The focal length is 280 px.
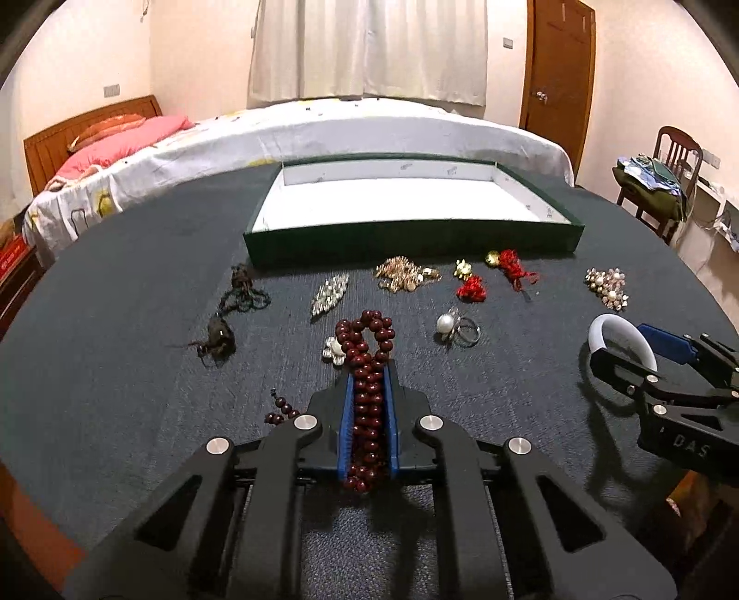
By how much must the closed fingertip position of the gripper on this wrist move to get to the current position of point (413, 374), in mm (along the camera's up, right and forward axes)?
(-7, 24, 20)

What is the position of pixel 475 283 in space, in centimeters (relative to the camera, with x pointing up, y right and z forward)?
(1.0, 7.5, 19.5)

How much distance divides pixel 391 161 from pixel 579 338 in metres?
0.33

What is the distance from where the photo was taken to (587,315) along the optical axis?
182 mm

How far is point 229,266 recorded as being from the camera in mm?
224

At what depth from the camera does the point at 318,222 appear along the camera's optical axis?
0.28 metres

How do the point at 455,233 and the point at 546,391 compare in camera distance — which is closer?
the point at 546,391

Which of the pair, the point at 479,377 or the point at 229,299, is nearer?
the point at 479,377

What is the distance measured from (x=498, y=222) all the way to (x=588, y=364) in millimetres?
135

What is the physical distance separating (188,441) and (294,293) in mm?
124

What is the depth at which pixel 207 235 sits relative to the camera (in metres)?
0.27

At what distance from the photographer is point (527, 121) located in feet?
5.62

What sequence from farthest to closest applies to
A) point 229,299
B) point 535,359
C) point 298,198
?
1. point 298,198
2. point 229,299
3. point 535,359

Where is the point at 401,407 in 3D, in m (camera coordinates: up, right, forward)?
(-0.034, 0.009, 0.082)

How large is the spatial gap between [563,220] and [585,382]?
207 millimetres

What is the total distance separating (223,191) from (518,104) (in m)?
2.34

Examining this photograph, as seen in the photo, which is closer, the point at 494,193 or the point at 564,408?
the point at 564,408

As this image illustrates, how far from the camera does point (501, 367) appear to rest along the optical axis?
152 mm

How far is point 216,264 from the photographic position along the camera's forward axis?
227 millimetres

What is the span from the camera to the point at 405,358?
158mm

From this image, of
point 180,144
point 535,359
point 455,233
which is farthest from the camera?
point 180,144

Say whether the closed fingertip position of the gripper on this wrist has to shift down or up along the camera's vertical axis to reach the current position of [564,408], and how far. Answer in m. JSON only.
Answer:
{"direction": "down", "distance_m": 0.029}

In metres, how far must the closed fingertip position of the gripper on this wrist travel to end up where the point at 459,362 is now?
0.06

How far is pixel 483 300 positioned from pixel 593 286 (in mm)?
127

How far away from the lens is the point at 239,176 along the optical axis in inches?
19.26

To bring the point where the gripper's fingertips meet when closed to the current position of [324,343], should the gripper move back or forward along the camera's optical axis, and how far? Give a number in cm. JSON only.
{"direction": "forward", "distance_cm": 3.6}

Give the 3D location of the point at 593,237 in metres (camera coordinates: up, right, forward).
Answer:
(0.080, 0.297, 0.287)
